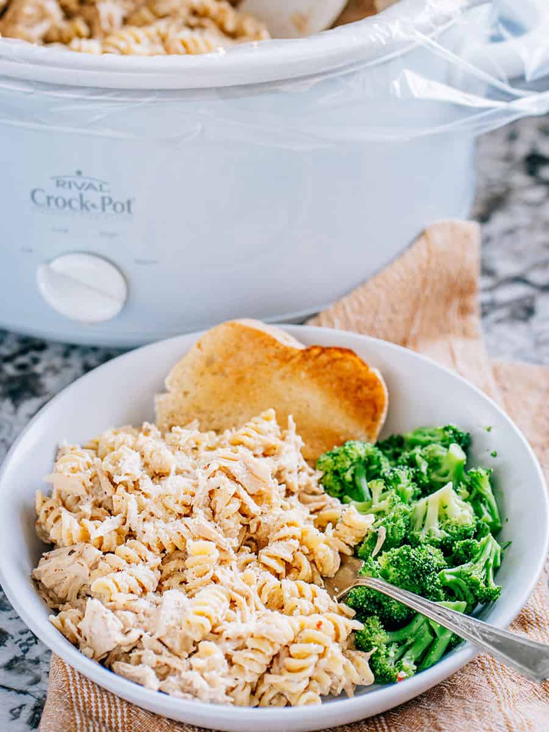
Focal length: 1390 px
> Check whether the slow cooker control knob measures more than 1.8 centimetres from side to side. Yes or no?
Yes
> which is deeper the broccoli floret at 405,645 or the slice of garlic bread
The slice of garlic bread
> How wide does the creamy pasta with chicken at 202,562 measure in centimetres? Round it. Say it as you would aloud.
Twelve centimetres
